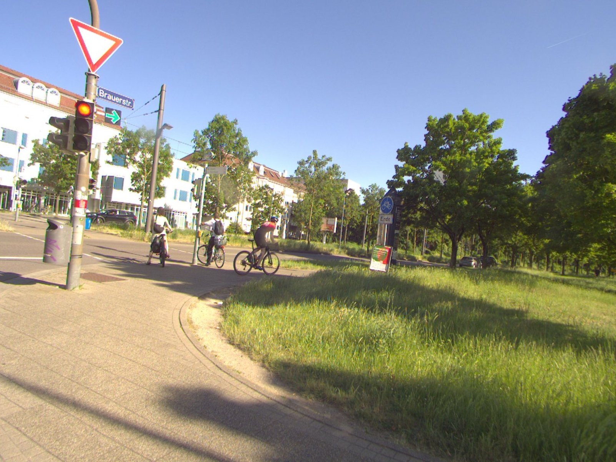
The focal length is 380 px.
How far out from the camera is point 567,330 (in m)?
7.92

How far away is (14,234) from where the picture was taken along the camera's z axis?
16.0 metres

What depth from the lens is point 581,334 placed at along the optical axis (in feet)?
25.2

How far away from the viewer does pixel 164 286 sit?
26.4ft

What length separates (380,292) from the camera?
8.78 meters

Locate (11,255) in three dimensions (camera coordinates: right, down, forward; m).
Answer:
(-7.76, 0.63, 10.10)

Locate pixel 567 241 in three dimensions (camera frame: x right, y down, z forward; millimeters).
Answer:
(15240, 599, 22010)

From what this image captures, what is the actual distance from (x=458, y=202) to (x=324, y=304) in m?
18.2

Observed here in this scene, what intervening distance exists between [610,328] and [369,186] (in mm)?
32768

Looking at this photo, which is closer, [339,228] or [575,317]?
[575,317]

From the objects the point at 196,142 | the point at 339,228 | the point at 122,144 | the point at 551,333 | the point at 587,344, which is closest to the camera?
the point at 587,344

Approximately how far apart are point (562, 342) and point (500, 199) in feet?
57.6

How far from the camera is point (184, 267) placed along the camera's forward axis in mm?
12270

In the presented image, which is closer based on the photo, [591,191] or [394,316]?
[394,316]

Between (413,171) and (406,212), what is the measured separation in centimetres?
510

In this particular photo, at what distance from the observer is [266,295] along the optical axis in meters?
8.01

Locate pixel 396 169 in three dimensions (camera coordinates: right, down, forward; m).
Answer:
(6.10, -4.01, 26.08)

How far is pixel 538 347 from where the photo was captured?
5.55m

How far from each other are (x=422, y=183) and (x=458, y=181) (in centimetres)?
242

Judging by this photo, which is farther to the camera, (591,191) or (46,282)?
(591,191)

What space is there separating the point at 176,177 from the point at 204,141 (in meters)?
41.4

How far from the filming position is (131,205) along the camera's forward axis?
188 ft

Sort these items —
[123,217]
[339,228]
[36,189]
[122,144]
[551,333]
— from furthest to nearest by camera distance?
[339,228]
[36,189]
[123,217]
[122,144]
[551,333]
